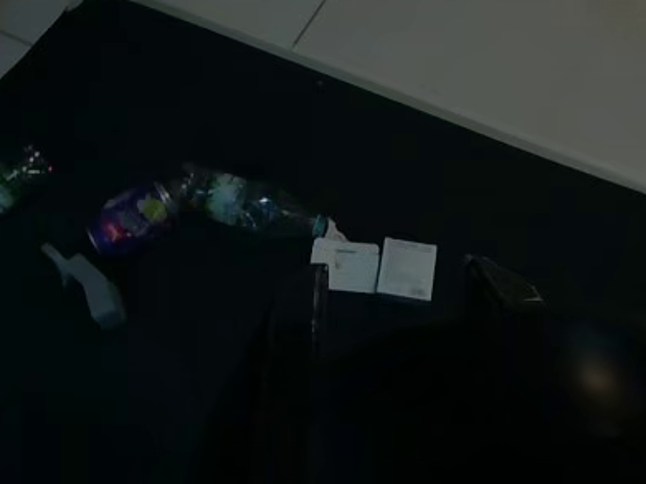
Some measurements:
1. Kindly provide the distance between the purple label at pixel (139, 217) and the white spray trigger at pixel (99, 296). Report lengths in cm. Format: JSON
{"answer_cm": 10.1}
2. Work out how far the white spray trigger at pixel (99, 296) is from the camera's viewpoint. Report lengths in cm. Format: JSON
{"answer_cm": 76.1}
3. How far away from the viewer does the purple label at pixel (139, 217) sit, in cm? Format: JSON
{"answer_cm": 79.8}
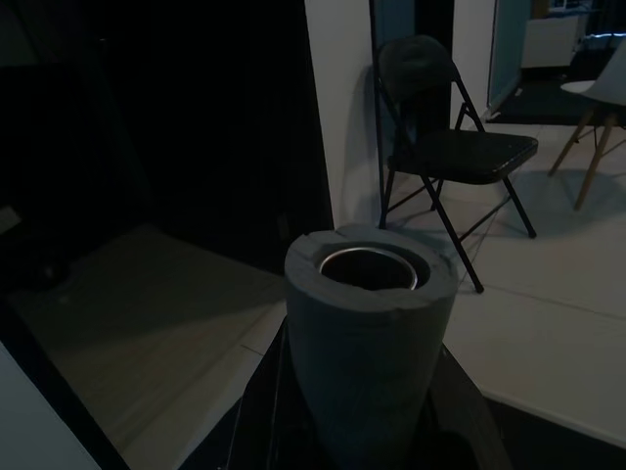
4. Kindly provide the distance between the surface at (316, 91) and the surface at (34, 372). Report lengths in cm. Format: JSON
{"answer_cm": 84.0}
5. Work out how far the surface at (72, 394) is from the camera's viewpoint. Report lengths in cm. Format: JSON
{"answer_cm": 65.4}
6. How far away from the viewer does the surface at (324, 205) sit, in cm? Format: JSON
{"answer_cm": 118.2}
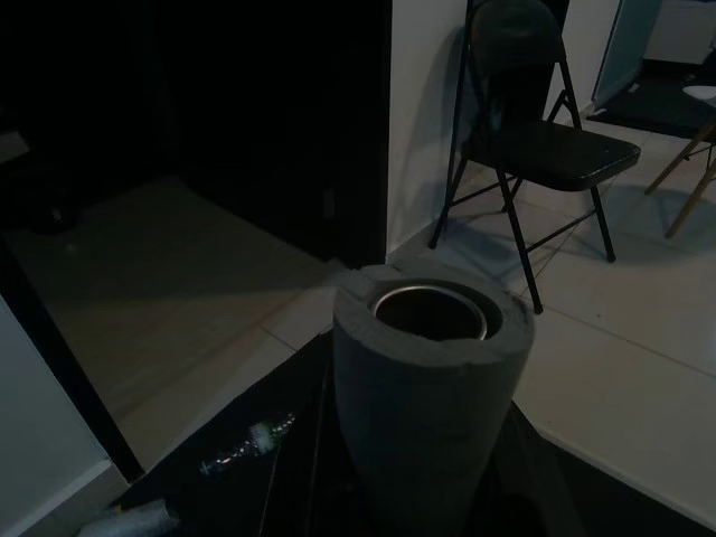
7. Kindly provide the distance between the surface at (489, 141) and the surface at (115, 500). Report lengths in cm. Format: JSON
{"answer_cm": 111.9}
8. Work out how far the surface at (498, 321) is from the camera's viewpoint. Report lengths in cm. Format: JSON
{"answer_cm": 6.6}
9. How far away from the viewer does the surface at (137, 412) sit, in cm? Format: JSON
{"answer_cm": 99.2}
